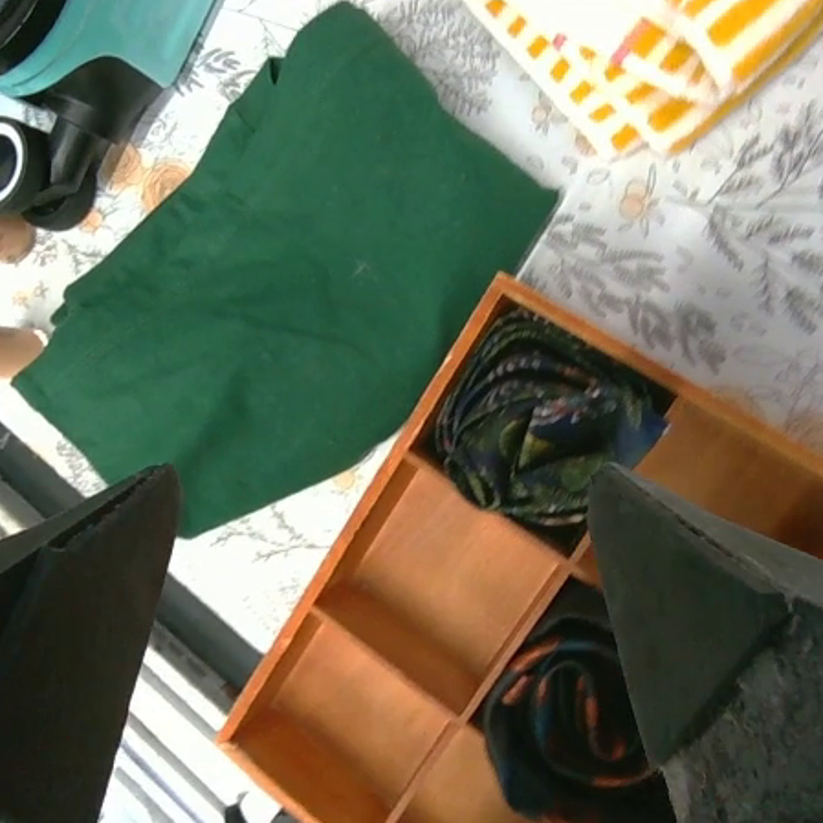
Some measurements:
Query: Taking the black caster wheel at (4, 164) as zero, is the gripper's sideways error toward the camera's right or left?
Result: right
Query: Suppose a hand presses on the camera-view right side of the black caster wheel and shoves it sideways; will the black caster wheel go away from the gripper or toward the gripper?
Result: away from the gripper
